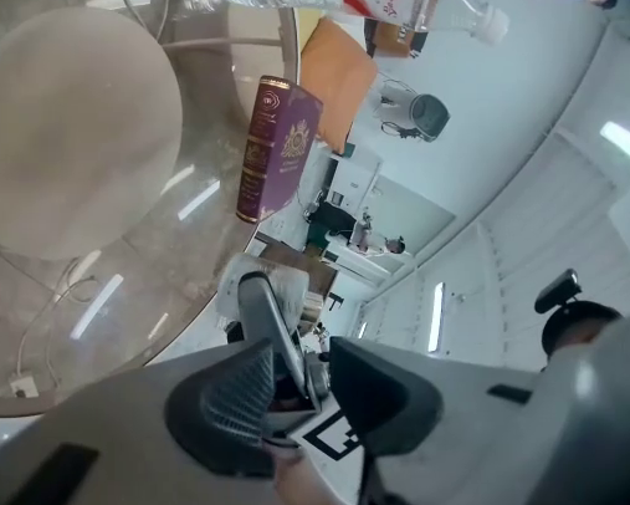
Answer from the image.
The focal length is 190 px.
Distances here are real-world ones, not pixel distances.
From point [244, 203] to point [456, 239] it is 13.9 ft.
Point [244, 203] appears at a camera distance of 1.0 ft.
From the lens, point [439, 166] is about 8.6 ft away.
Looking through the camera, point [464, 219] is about 10.2 ft away.
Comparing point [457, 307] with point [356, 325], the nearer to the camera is point [457, 307].
